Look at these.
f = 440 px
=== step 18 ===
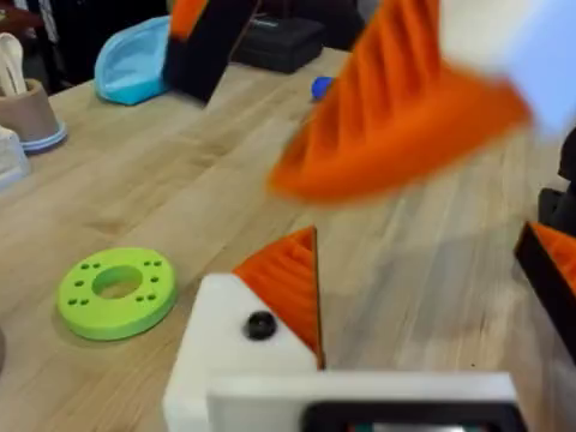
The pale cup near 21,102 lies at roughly 20.2in from the camera.
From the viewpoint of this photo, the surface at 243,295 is 6.8in away.
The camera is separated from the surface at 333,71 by 33.0in.
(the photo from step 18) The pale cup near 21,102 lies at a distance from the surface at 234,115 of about 10.5in.
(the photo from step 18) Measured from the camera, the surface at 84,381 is 12.2in away.
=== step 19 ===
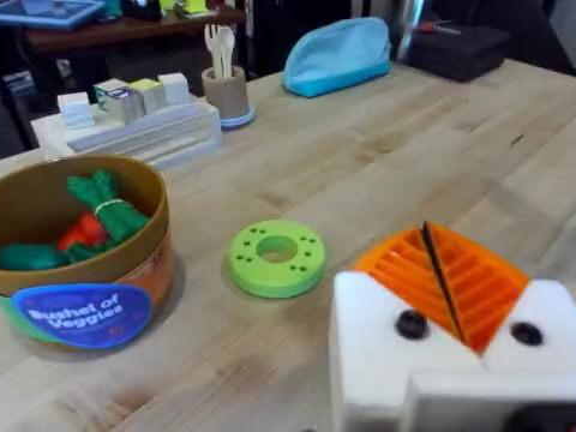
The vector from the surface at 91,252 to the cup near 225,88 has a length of 13.1in.
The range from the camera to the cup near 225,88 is 23.2in.
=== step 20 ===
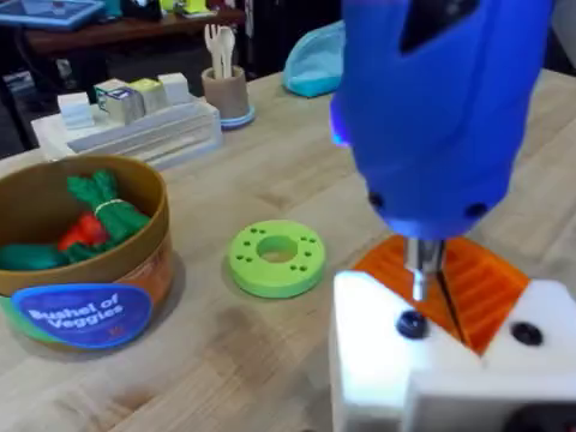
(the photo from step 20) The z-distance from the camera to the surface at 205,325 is 13.9in.
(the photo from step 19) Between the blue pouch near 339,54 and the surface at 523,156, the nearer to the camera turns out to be the surface at 523,156.
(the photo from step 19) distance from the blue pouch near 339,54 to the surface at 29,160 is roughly 18.8in
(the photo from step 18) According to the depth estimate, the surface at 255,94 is 28.7in from the camera.
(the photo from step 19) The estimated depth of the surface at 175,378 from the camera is 12.5in.
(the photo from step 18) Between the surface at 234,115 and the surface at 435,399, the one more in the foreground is the surface at 435,399.
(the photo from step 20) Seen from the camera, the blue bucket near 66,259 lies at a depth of 11.5in.
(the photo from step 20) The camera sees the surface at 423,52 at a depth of 3.3in.
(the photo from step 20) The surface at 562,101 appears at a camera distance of 28.4in.
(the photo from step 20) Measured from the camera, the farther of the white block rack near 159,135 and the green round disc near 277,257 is the white block rack.
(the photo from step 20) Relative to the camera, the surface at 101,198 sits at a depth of 13.5in.
